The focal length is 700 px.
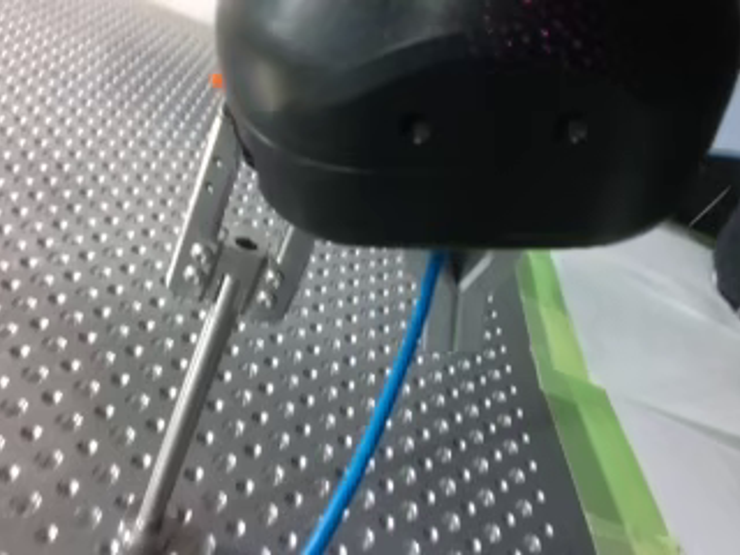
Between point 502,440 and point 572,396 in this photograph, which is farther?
point 572,396

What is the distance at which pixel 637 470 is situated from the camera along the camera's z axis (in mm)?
384

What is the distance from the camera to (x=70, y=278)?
13.56 inches

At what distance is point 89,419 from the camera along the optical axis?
10.84 inches

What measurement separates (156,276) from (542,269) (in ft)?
1.054

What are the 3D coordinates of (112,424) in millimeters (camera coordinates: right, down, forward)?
(-100, 57, 277)

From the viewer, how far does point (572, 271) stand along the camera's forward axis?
596mm

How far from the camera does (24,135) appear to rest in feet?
1.422

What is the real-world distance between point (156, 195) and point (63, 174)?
5.1cm

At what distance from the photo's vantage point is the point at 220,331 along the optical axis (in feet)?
0.643

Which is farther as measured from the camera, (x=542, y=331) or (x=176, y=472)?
(x=542, y=331)

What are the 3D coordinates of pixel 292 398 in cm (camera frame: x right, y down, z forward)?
(-3.6, 5.7, 32.7)

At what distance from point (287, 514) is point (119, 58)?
1.490 feet

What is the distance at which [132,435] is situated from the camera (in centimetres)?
27.7

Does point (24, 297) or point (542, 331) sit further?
point (542, 331)

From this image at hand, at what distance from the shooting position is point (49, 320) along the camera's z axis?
1.024ft

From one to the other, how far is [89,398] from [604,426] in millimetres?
283

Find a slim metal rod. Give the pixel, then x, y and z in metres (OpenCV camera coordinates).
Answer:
(186, 405), at (-0.054, 0.038, 0.210)
